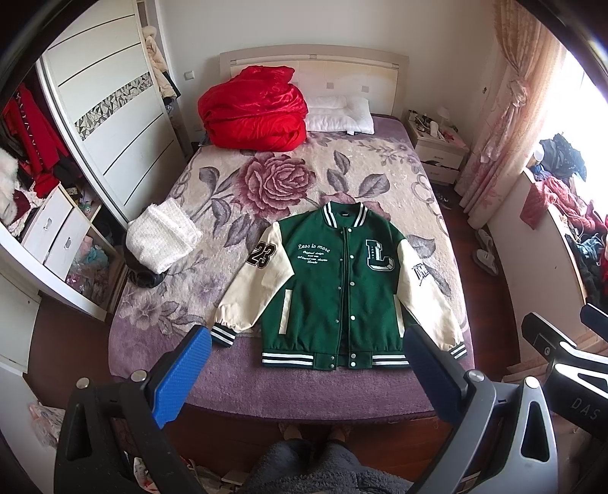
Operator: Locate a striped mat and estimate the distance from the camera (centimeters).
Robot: I can't answer that: there isn't a striped mat in the photo.
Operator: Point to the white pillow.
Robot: (342, 114)
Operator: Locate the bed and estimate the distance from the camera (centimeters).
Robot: (228, 376), 64.5 centimetres
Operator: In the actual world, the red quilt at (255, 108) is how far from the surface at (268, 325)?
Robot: Around 111.8 centimetres, point to point.
